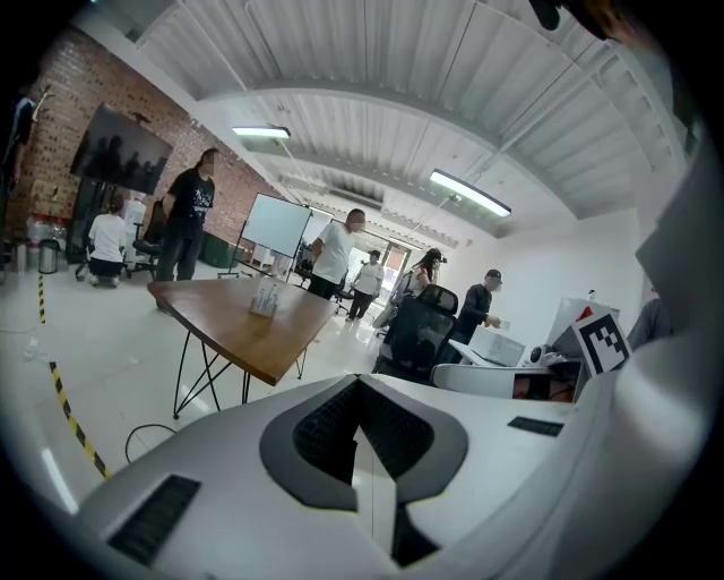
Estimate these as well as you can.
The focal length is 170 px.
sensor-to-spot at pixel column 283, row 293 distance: 1.03m
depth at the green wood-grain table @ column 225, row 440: green wood-grain table not visible
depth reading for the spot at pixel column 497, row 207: 1.76m
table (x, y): column 231, row 324
